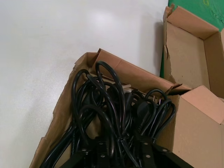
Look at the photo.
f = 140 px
**Question:** What is the Euclidean distance between the spot at (214, 59) and the empty box near (189, 52) (centimetres)? A rough figure will do.
**Answer:** 8 cm

**Question:** How much extra distance from the camera does the empty box near (189, 52) have compared with the spot at (80, 121) (centimetres)? A rough figure will do.
**Answer:** 20 cm

**Question:** Less than 13 cm between the lens and the spot at (61, 33)? Write 1 for yes and 0 for no.
**Answer:** 0

**Question:** Distance of the spot at (167, 44) from the lens (centimetres)? A rough figure will do.
**Answer:** 39 cm

**Question:** What is the depth value of the spot at (171, 46) (centimetres)? A rough figure will do.
**Answer:** 40 cm

**Question:** Tell me the depth offset from the spot at (152, 87) to the spot at (214, 59). I need it in centimetres. A rough figure will do.
**Answer:** 12 cm

**Question:** Give me the depth of the spot at (64, 32). I need it in centimetres. A rough figure will do.
**Answer:** 30 cm

**Question:** The spot at (171, 46) to the spot at (64, 32), how far (centimetres)? A rough figure will do.
**Answer:** 29 cm

